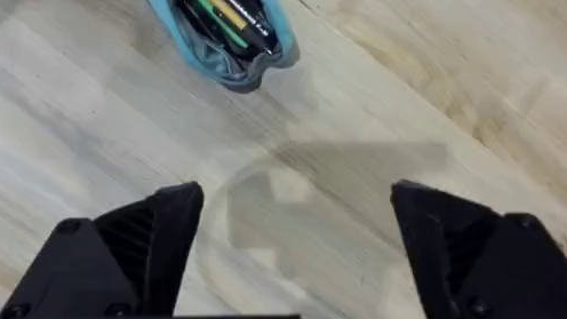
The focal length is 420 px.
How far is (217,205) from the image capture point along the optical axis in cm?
41.5

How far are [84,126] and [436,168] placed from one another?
34.8cm

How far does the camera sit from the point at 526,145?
1.356 feet

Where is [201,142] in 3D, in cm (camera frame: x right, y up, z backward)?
(-8.0, 1.7, -41.2)

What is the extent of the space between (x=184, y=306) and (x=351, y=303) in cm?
16.8

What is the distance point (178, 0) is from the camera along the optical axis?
376 millimetres

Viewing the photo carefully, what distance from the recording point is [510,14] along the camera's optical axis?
16.05 inches

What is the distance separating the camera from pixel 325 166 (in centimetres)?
41.4

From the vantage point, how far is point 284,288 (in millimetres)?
419

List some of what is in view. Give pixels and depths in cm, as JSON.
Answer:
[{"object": "bag", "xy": [214, 21], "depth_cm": 37.3}]

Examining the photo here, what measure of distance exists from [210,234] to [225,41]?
0.186 metres

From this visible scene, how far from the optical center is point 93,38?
0.407 m

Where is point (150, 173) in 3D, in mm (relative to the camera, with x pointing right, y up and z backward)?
(-130, -13, -413)

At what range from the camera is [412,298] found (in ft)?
1.380

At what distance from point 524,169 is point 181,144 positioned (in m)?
0.343
